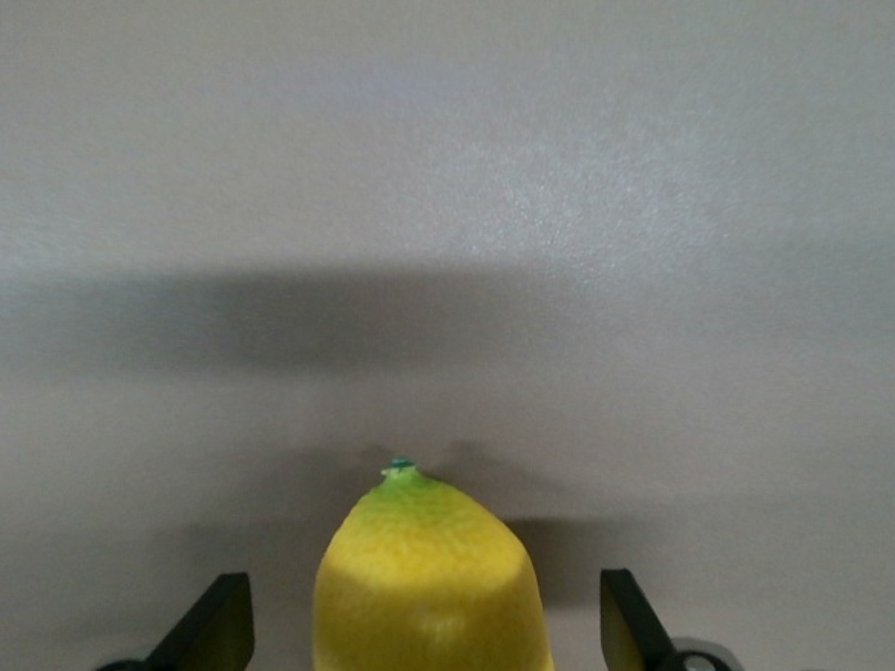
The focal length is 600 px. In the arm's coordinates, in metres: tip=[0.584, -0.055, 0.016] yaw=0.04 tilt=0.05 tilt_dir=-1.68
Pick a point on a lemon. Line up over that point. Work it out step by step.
Lemon: pixel (432, 607)
Going straight down, the gripper lands at: (427, 579)
Error right in the picture: about 0.003 m
Error up in the picture: about 0.012 m (as if seen from straight overhead; perspective puts the point's pixel below the landing spot)
Picture right, in the arm's axes = (cos(yaw), sin(yaw)) = (cos(0.04), sin(0.04)) = (0.999, 0.040)
Picture up, in the arm's axes = (-sin(yaw), cos(yaw)) = (-0.040, 0.999)
Move = error right * picture right + error up * picture up = 0.003 * (0.999, 0.040) + 0.012 * (-0.040, 0.999) = (0.003, 0.012) m
Target = tip + move = (0.584, -0.055) + (0.003, 0.012) = (0.587, -0.043) m
Length of the move = sqrt(0.003^2 + 0.012^2) = 0.012 m
Lined up before moving (within 0.02 m)? 0.012 < 0.02, so yes
